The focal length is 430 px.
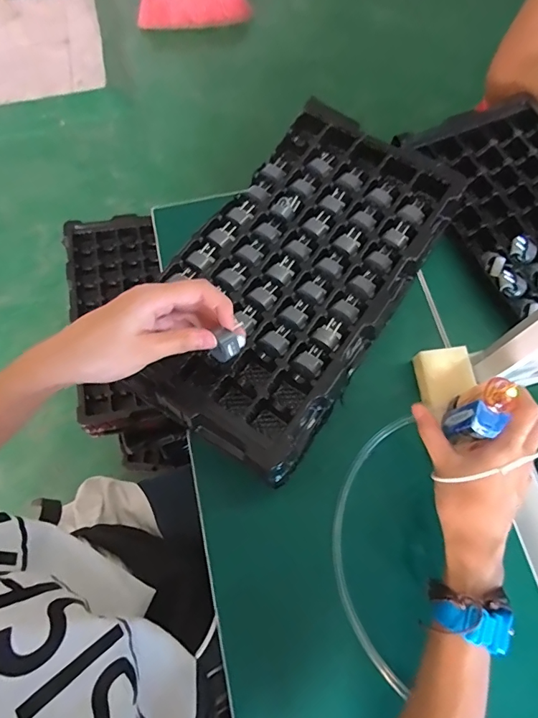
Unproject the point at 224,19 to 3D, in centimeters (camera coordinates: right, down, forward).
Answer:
(-18.8, -142.4, 182.0)

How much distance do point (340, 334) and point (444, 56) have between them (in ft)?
6.722

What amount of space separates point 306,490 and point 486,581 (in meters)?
0.170

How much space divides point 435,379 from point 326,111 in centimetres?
30.8

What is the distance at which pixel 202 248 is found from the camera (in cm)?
44.2

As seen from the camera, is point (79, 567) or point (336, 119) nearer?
point (79, 567)

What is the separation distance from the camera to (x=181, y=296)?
12.23 inches

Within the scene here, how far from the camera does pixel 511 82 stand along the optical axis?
586 millimetres

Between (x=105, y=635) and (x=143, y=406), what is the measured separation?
434 mm

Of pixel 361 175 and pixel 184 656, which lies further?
pixel 361 175

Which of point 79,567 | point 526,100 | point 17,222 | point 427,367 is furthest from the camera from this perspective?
point 17,222

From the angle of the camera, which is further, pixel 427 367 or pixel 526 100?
pixel 526 100

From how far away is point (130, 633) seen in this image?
28.4 cm

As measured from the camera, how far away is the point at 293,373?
0.390m

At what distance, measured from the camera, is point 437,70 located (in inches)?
72.81

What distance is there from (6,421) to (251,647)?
0.289 metres

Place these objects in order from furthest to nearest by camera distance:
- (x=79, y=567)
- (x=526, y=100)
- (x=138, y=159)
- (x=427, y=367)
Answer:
1. (x=138, y=159)
2. (x=526, y=100)
3. (x=427, y=367)
4. (x=79, y=567)

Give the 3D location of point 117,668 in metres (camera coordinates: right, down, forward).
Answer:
(-0.089, 0.181, 0.254)

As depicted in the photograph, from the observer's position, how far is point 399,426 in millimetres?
440

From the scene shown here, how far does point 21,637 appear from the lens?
0.218 meters

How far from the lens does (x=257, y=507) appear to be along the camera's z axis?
43.7 centimetres

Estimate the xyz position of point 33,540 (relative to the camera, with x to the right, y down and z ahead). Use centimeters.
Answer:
(-16.6, 12.8, 30.6)

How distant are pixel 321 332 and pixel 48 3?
7.595 feet
